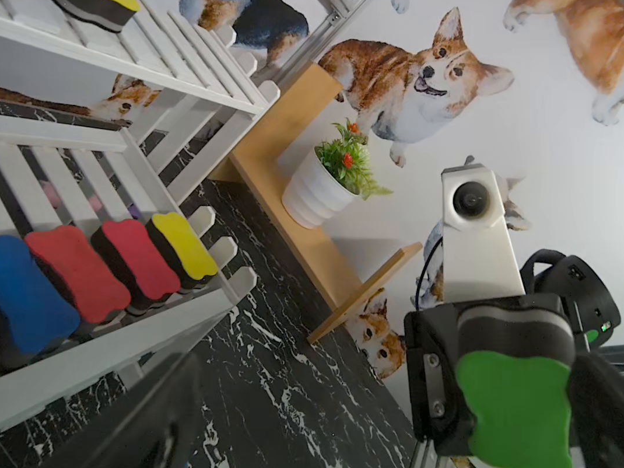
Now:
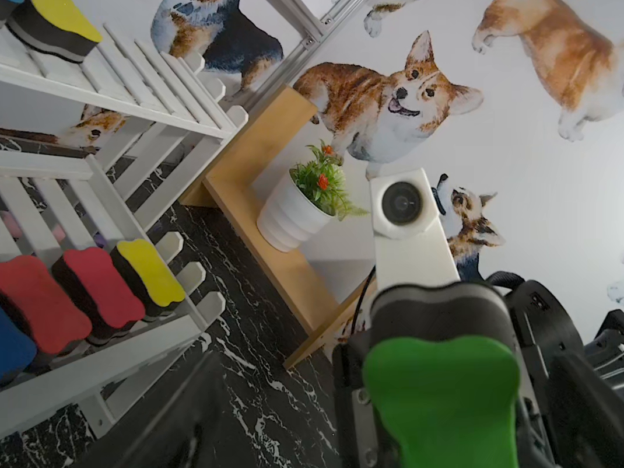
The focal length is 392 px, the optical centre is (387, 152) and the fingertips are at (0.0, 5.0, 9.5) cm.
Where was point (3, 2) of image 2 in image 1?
out of view
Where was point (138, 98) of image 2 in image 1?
[174, 71]
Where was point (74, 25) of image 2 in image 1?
out of view
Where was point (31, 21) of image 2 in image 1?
out of view
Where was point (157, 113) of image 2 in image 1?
[193, 86]
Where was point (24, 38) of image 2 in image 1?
[64, 5]
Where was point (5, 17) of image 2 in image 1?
out of view
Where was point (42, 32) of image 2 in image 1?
out of view
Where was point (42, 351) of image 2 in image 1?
[85, 319]
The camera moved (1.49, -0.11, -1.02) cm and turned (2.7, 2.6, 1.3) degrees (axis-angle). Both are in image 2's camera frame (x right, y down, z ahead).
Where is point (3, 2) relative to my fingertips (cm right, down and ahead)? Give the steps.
Same point in image 1: out of view, so can't triangulate
Depth by eye ≈ 18.6 cm
Right of the camera ≈ -18.3 cm
Down from the camera ≈ -6.7 cm
From the fingertips = (right, down, depth) − fingertips = (-18.3, -6.7, 18.6) − (0.0, 5.0, 9.5) = (-18.3, -11.7, 9.1) cm
Between the fingers? no
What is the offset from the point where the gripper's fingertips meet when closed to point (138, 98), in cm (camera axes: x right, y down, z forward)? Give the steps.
Same point in image 1: (174, 71)
Lens distortion: small
Corrected for the turn = (174, 71) rotated by (-2.7, -2.6, -1.3) degrees = (151, 93)
Shift in x = 151 − 138 = 13 px
Pixels from centre = 151 − 387 = -236 px
Depth = (focal length × move right − pixels from centre × move ahead) ÷ shift = (392 × 1.49 − (-236) × (-1.02)) ÷ 13 = (584.08 − 240.72) ÷ 13 = 343.36 ÷ 13 = 26.4 cm
Right of the camera ≈ -16.8 cm
Down from the camera ≈ -3.4 cm
From the fingertips = (right, down, depth) − fingertips = (-16.8, -3.4, 26.4) − (0.0, 5.0, 9.5) = (-16.8, -8.4, 16.9) cm
Between the fingers? no
